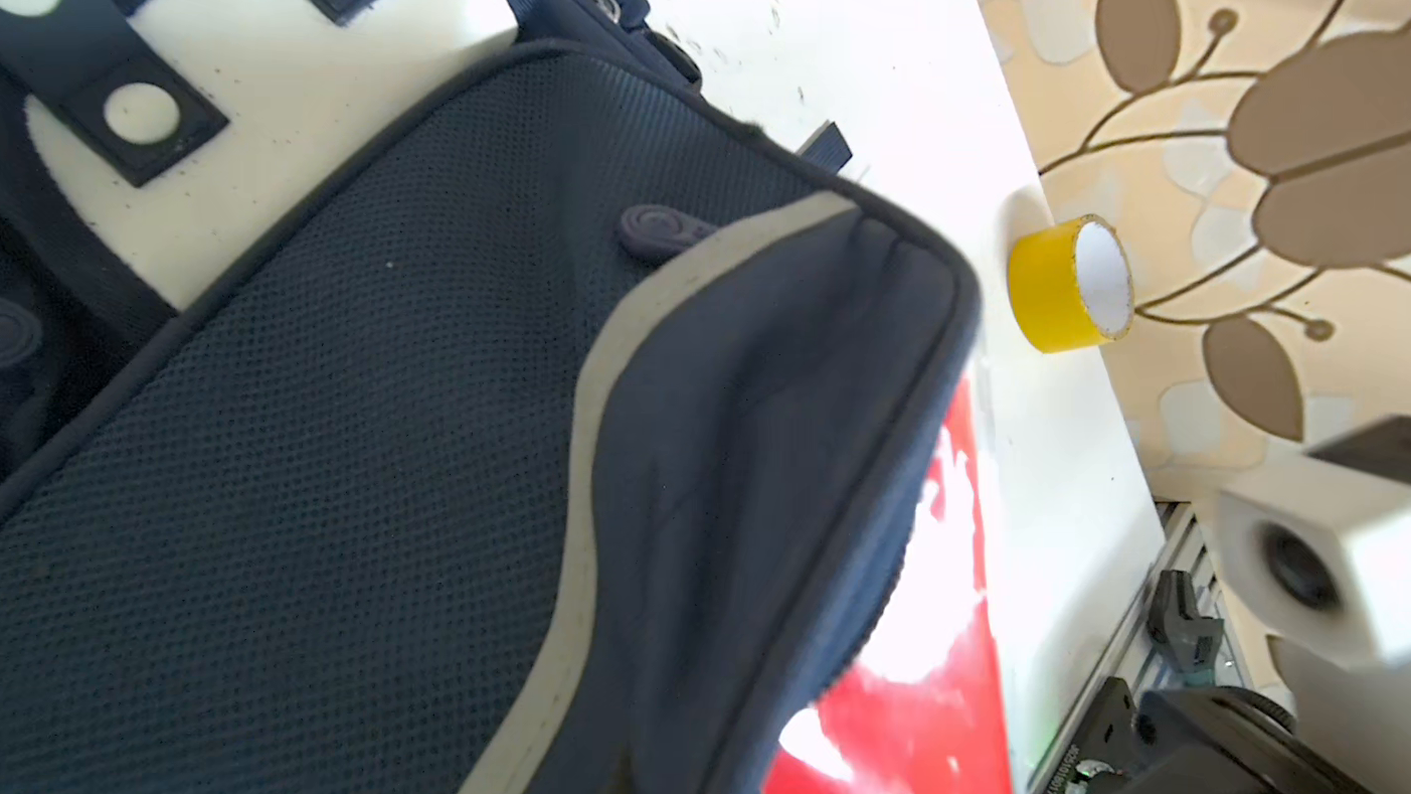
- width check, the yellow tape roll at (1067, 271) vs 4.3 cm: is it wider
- yes
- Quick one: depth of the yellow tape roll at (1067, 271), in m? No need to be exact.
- 0.47 m
